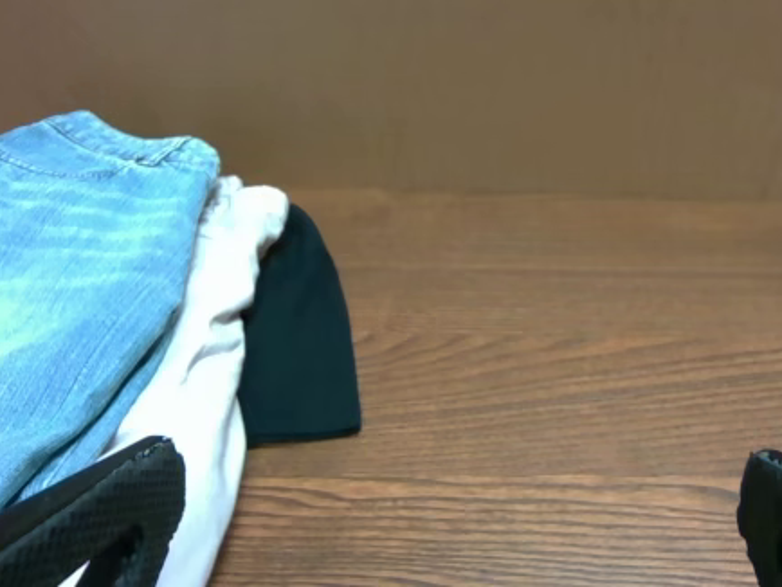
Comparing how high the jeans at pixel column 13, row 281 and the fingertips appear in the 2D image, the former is higher.
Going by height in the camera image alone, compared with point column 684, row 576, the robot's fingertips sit higher.
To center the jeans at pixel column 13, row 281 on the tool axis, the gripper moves 10 inches to the left and 3 inches down.
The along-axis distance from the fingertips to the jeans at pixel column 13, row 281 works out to 9 inches.
